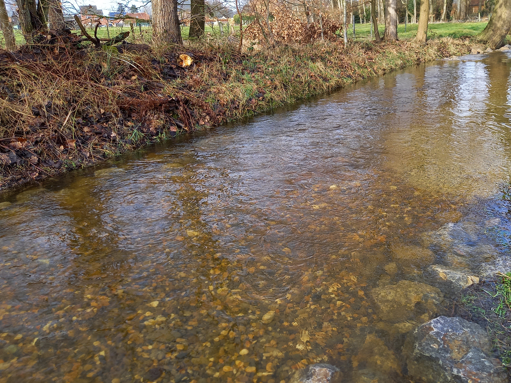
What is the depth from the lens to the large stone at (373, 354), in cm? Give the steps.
Edge pixels: (352, 365), (400, 365)
True span across the view ~ 25.4 cm
Span in the image = 400 - 352 = 48 px
Focal length ~ 490 px
Distance = focal length * true span / span in the image = 490 * 25.4 / 48 = 259.3 cm
